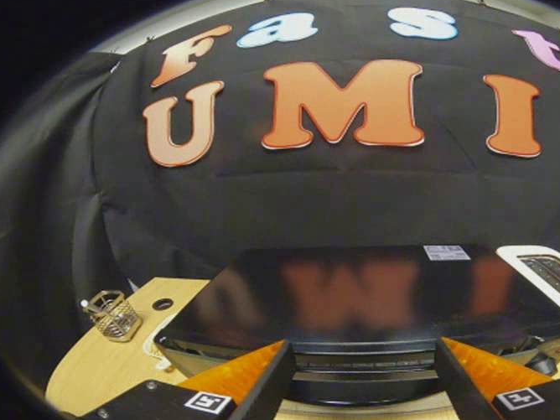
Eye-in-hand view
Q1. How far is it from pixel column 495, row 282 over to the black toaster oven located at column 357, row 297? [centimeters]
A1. 14.4 cm

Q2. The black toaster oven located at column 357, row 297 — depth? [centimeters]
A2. 22.4 cm

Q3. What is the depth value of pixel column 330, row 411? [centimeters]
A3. 24.9 cm

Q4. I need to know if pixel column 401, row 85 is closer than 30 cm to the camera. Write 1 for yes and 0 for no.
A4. 0

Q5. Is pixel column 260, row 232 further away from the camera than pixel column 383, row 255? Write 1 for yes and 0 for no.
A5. 1

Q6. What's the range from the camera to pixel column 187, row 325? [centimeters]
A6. 21.4 cm

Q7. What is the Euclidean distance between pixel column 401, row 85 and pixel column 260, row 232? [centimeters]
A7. 51.3 cm

